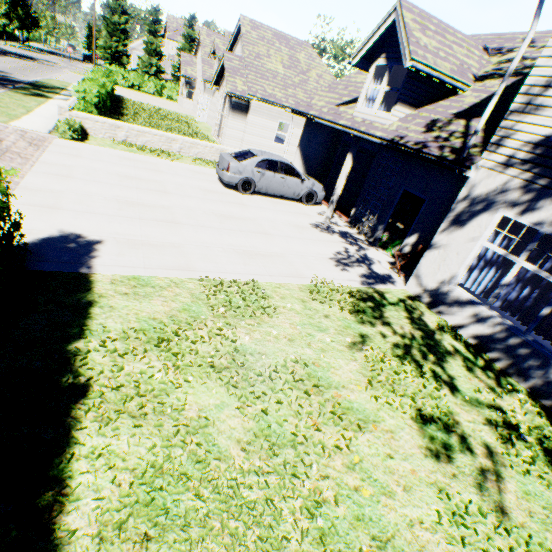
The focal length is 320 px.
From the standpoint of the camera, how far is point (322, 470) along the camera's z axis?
149 inches

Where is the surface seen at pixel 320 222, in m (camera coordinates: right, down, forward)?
(1.73, -2.10, 12.83)

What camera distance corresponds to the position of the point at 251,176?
12.8m

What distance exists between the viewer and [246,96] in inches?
799

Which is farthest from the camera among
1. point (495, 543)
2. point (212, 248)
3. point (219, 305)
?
point (212, 248)

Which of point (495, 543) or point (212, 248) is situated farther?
point (212, 248)

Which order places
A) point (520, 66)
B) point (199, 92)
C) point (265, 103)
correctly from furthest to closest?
1. point (199, 92)
2. point (265, 103)
3. point (520, 66)

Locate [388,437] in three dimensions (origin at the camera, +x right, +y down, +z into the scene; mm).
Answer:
(1575, 2282, 4523)

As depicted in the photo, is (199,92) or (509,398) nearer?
(509,398)

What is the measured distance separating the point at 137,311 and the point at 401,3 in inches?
449

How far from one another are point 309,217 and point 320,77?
665 inches

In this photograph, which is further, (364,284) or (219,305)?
(364,284)

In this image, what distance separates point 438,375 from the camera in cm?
620

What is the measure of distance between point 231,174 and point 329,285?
22.3ft

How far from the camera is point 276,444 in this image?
153 inches

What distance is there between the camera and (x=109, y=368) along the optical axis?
13.4ft

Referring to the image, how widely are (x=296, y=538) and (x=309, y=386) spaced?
2.08 metres

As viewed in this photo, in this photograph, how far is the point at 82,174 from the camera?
9.84m

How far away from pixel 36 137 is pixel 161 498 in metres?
13.8

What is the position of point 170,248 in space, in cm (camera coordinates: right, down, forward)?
(-248, -63, 738)

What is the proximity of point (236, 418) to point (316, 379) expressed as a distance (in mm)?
1579

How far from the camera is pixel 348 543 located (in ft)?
10.3

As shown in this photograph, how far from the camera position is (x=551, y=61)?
22.2 feet
